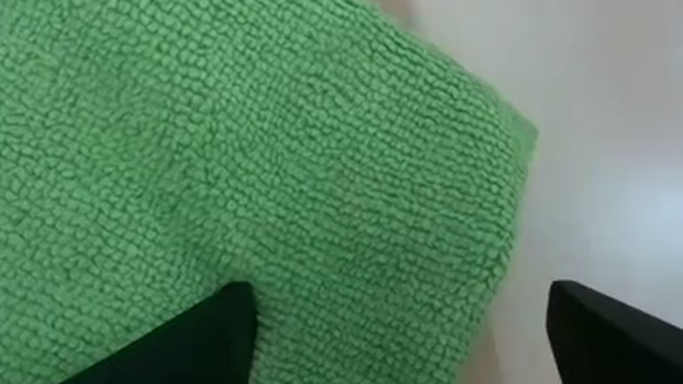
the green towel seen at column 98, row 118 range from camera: 0.111 m
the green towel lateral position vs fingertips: 0.056 m left
